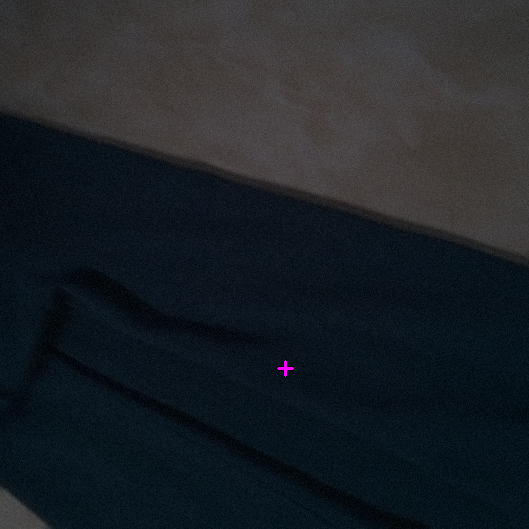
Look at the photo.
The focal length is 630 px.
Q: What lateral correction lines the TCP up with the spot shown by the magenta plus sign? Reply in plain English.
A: 23 mm right to line up with the spot shown by the magenta plus sign.
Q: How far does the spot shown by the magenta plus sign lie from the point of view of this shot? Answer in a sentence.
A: I'd estimate 298 mm.
